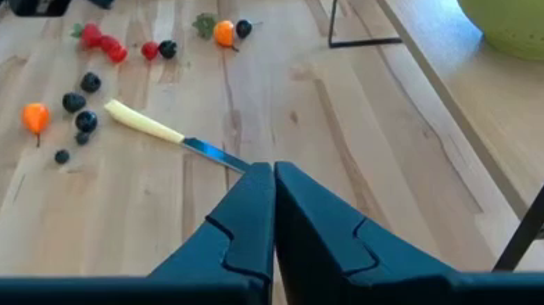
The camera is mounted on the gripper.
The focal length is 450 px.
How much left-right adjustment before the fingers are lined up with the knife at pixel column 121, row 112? 14.4 centimetres left, more or less.
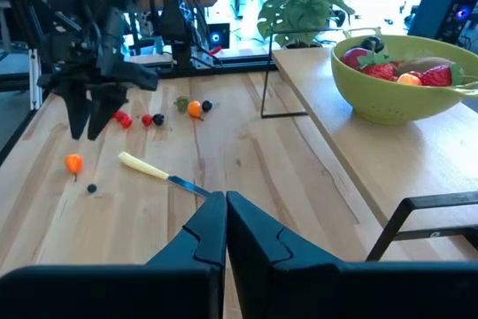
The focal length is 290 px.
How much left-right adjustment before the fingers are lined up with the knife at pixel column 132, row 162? 13.7 centimetres left, more or less.
